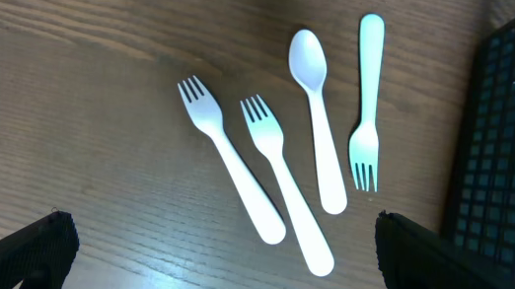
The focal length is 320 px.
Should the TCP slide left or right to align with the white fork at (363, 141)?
Right
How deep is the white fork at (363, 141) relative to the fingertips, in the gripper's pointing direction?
0.170 m
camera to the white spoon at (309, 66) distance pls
0.289 m
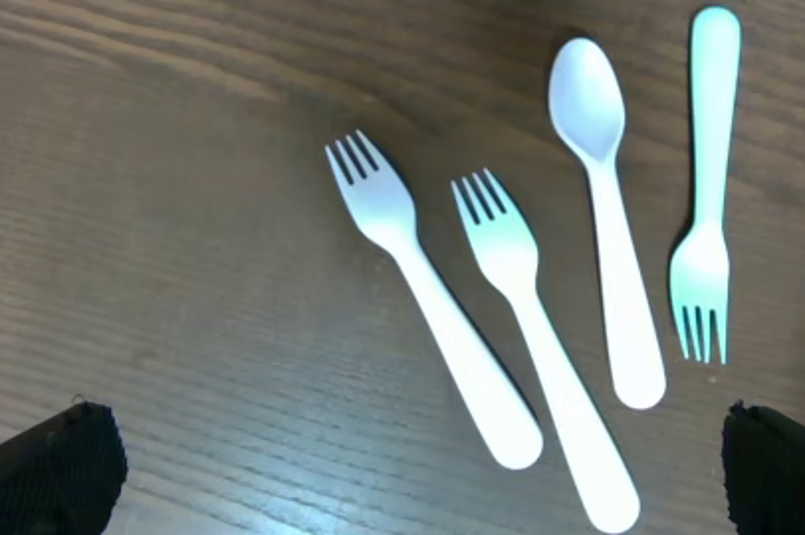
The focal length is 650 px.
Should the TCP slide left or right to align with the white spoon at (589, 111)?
Right
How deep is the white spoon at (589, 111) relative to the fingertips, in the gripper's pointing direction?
0.206 m
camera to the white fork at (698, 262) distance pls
0.279 m
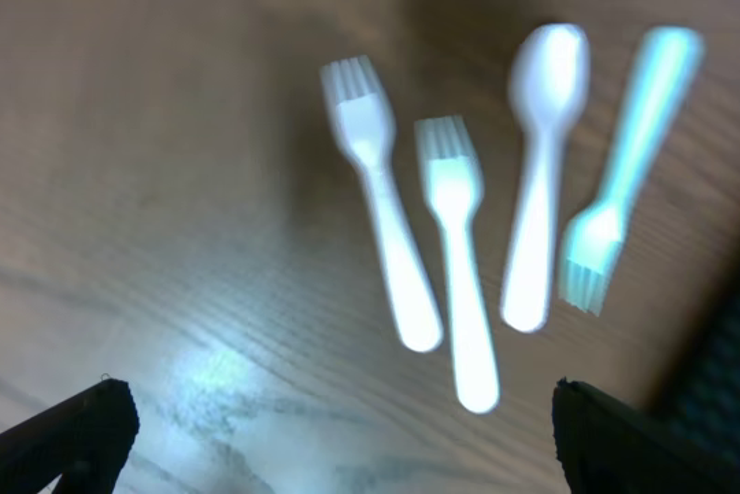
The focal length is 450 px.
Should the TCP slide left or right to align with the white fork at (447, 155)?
Right
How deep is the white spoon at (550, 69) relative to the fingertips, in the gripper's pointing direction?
0.183 m
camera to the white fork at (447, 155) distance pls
0.238 m
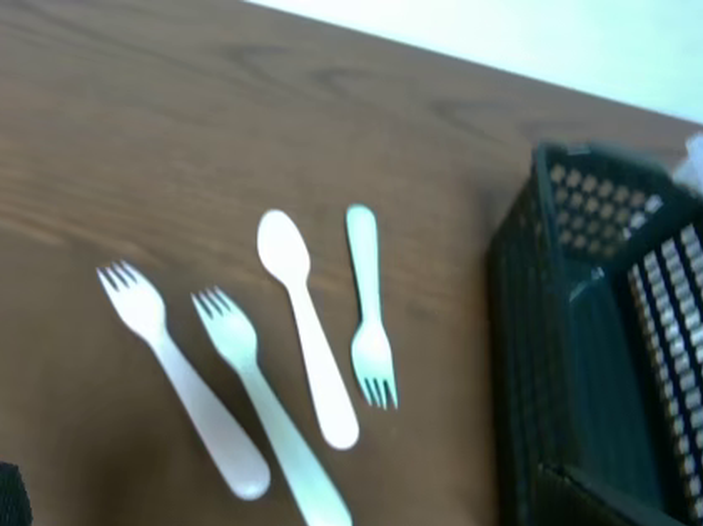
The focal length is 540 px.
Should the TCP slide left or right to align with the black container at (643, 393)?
Right
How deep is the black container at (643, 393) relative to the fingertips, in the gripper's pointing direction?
0.226 m
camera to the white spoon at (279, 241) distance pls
0.365 m
